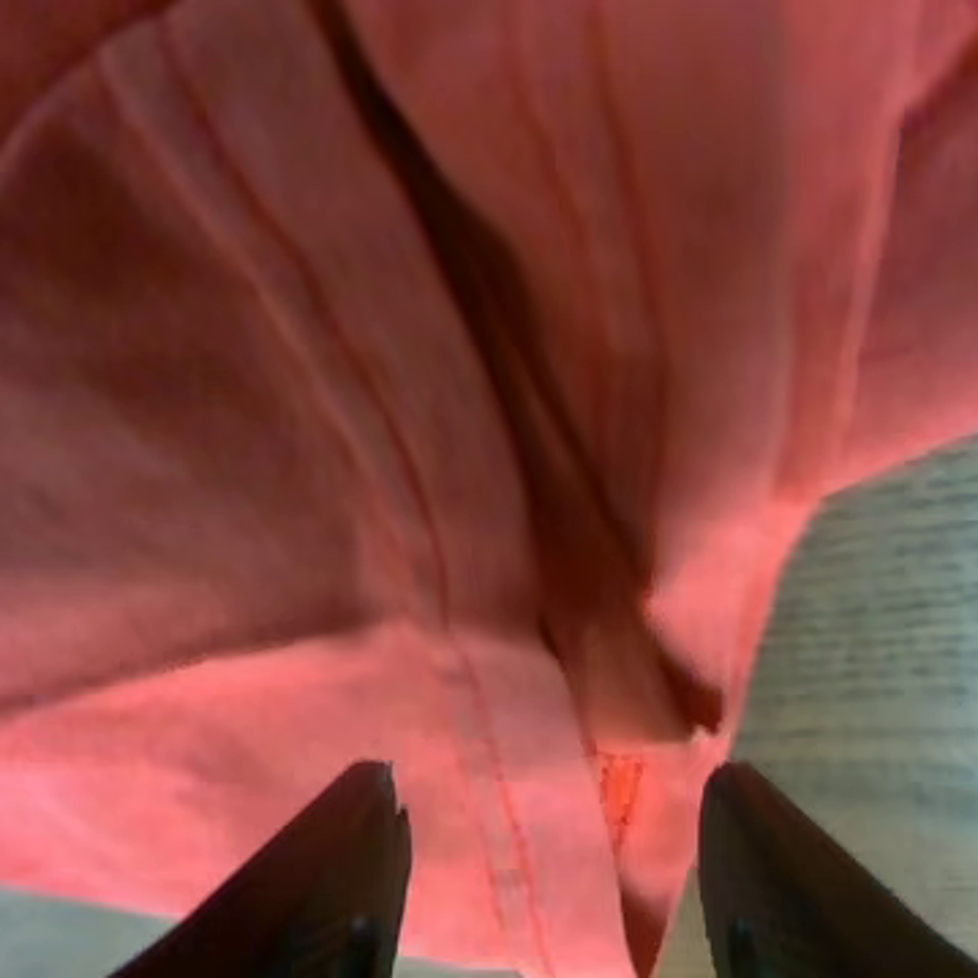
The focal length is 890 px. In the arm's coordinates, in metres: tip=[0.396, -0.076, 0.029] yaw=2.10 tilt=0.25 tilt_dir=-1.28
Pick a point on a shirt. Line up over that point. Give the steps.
Shirt: pixel (499, 516)
Going straight down, the gripper lands at: (604, 652)
Error right in the image: about -0.014 m
Error up in the image: about 0.019 m
Image right, in the arm's axes = (cos(yaw), sin(yaw)) = (cos(2.10), sin(2.10)) = (-0.505, 0.863)
Image up, in the arm's axes = (-sin(yaw), cos(yaw)) = (-0.863, -0.505)
Move = error right * image right + error up * image up = -0.014 * (-0.505, 0.863) + 0.019 * (-0.863, -0.505) = (-0.009, -0.022) m
New position = tip + move = (0.396, -0.076) + (-0.009, -0.022) = (0.387, -0.098) m
Distance to move = sqrt((-0.009)^2 + (-0.022)^2) = 0.024 m
Lined up already (within 0.02 m)? 0.024 >= 0.02, so no
